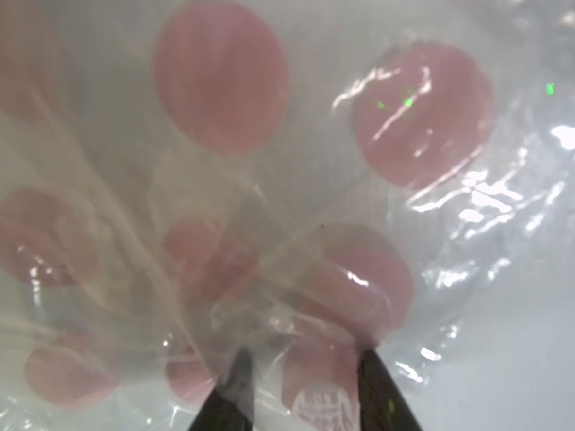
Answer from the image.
Prompt: What is the Euclidean distance between point (x=487, y=159) and point (x=234, y=358) in cm? Tell me briefly.
Response: Close to 7.9 centimeters.

Prompt: What is the Euclidean distance between point (x=257, y=130) and point (x=238, y=354) in cm? Tell me briefly.
Response: Close to 6.0 centimeters.

Prompt: What is the Euclidean distance between point (x=516, y=150) and point (x=198, y=363) in cm? Tell me briefly.
Response: Close to 9.5 centimeters.

